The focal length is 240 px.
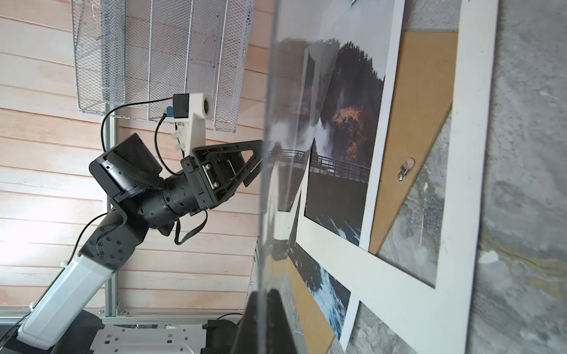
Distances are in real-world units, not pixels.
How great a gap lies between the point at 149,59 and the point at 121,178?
1.098ft

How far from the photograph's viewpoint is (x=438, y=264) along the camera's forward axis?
0.196 metres

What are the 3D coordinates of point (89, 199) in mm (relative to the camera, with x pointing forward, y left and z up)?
(620, 528, -57)

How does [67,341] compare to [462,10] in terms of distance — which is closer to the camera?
[462,10]

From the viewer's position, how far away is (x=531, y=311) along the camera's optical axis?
145 millimetres

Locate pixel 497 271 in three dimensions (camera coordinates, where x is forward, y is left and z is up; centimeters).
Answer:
(16.1, -12.7, -5.3)

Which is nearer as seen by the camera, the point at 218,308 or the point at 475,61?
the point at 475,61

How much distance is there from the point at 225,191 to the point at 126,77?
1.419 ft

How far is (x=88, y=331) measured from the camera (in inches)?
16.26

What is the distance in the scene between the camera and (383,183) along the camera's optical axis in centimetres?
25.8

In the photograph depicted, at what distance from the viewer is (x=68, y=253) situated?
2.167 feet

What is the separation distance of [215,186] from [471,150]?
22.8 cm

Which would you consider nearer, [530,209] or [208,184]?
[530,209]

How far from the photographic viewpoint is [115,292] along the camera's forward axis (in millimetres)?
711

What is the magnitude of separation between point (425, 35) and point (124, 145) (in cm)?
34.4

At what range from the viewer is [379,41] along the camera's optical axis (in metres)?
0.282

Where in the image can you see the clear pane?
(270,102)

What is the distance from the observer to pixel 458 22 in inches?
7.67
